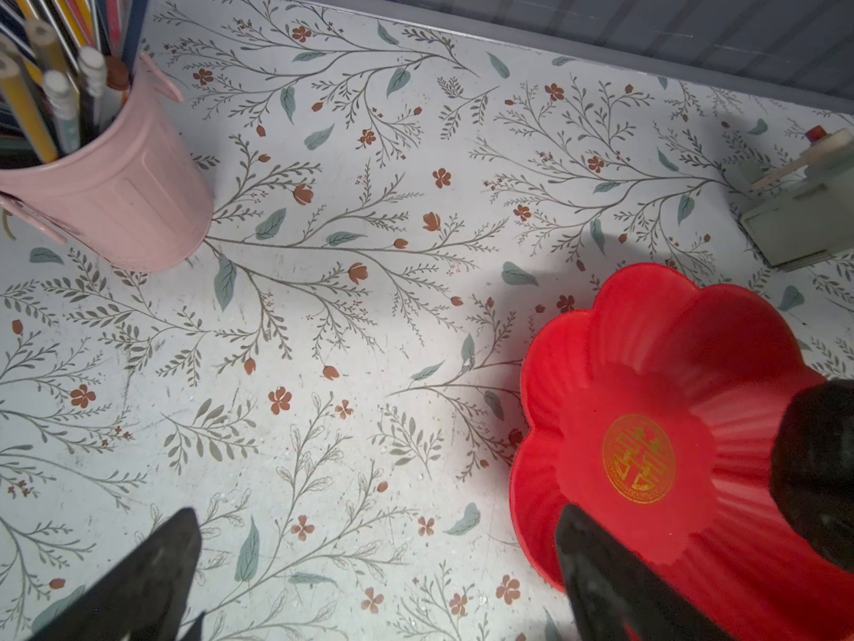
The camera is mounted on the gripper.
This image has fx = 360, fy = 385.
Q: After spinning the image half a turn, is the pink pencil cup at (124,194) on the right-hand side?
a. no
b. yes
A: b
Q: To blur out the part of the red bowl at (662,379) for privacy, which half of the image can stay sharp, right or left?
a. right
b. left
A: b
